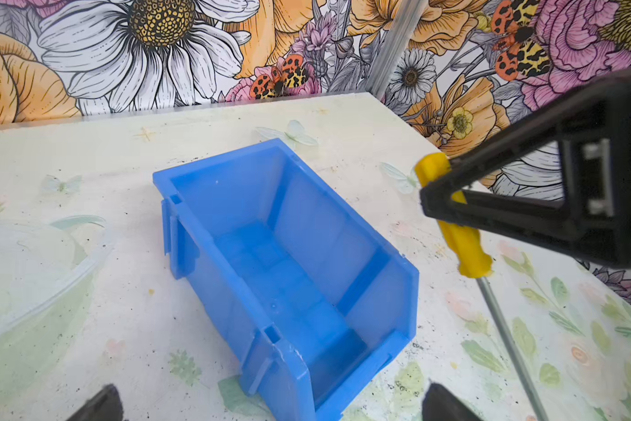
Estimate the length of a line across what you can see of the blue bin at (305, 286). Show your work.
Real size ≈ 24.7 cm
Edges: (205, 158), (368, 383)
Size in pixels = √((368 - 205)² + (383 - 158)²) = 278 px
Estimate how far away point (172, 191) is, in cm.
27.3
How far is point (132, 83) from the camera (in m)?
0.519
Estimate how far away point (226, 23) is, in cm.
53.2
